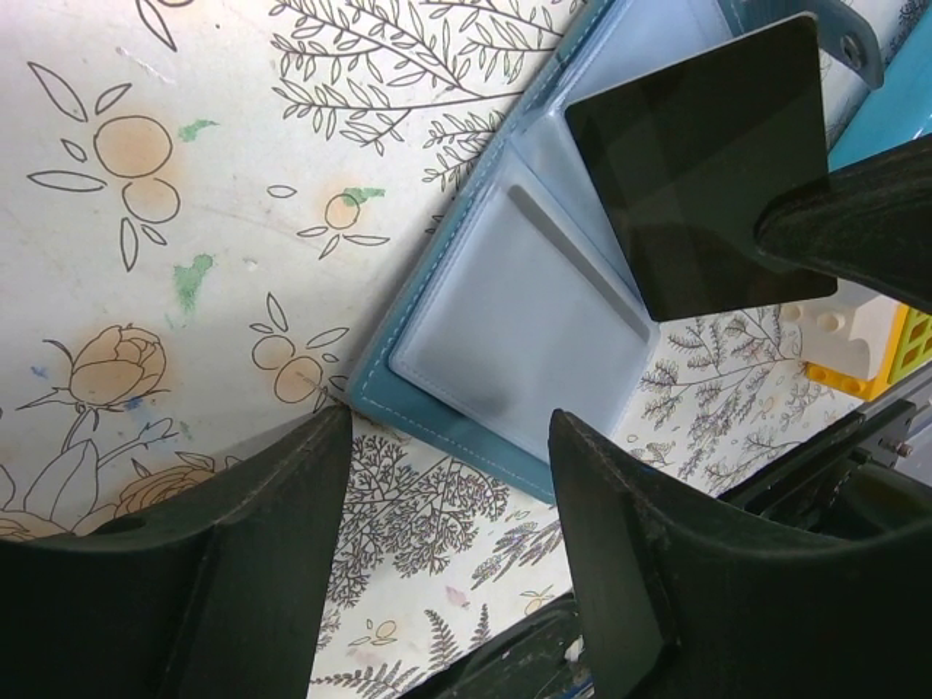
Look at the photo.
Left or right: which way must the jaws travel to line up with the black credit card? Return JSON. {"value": "right"}
